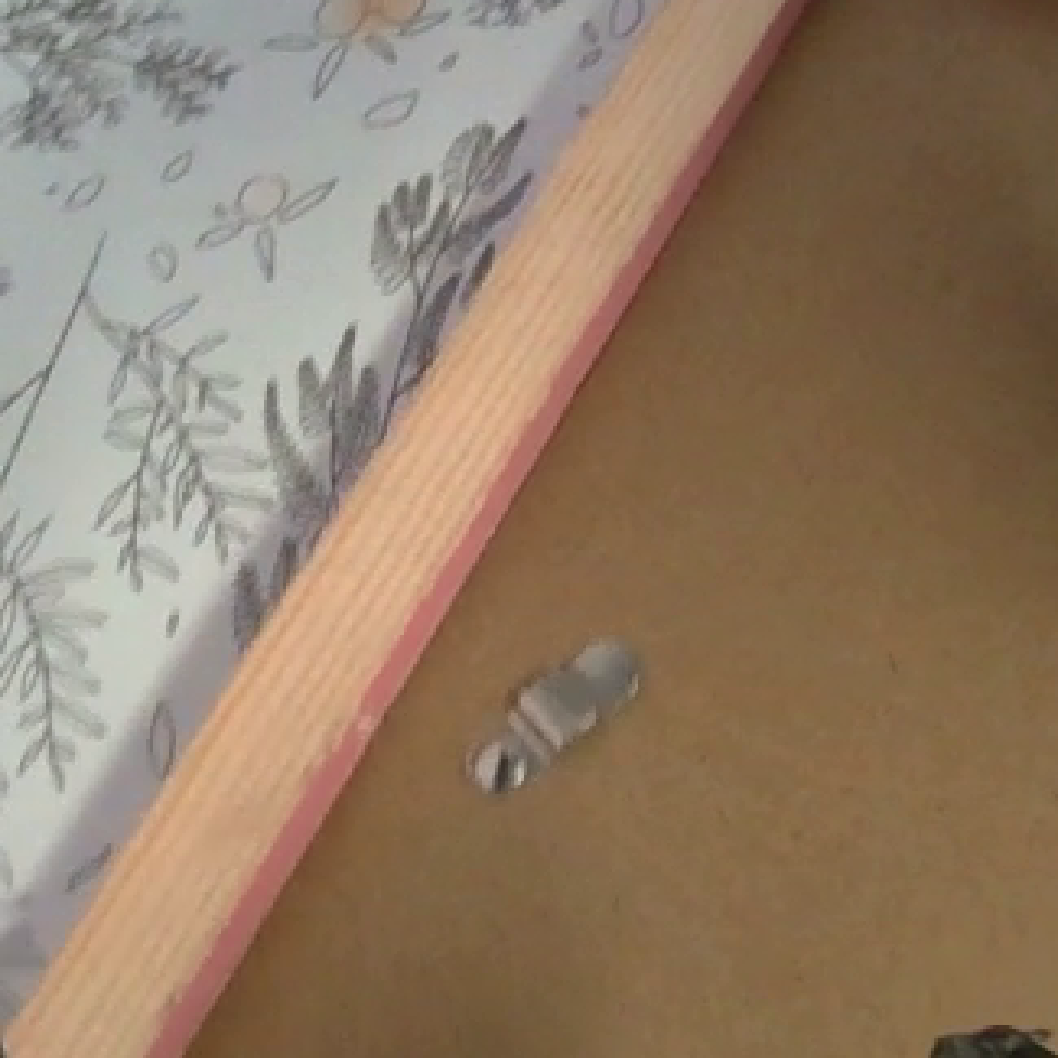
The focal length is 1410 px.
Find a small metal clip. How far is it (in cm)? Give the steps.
Pixel: (577, 691)
Edges: (469, 777), (629, 654)
Apparent size = √((629 − 469)² + (777 − 654)²) = 202 px
Real size ≈ 2.4 cm
Depth = focal length × real size ÷ apparent size = 1410 × 2.4 ÷ 202 = 16.8 cm
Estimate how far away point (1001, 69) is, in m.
0.184
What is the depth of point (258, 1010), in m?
0.159
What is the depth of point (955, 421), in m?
0.168
